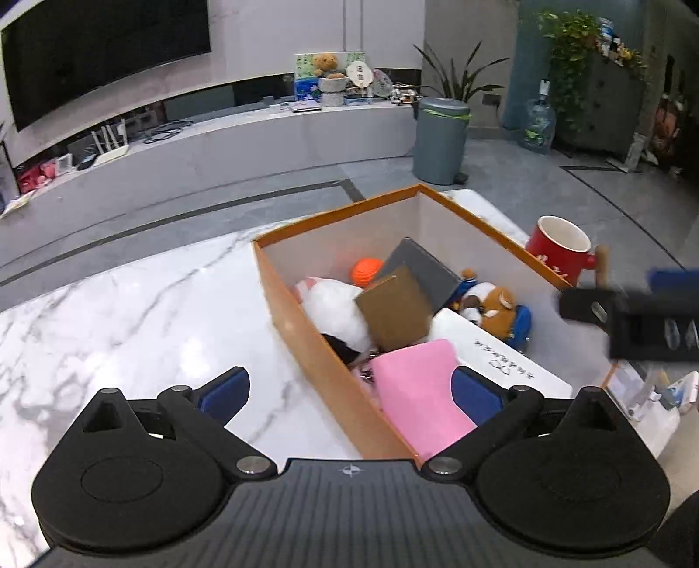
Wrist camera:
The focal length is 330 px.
Prompt: The table located at x=131, y=314 is less than 20 centimeters from camera, true?
Response: no

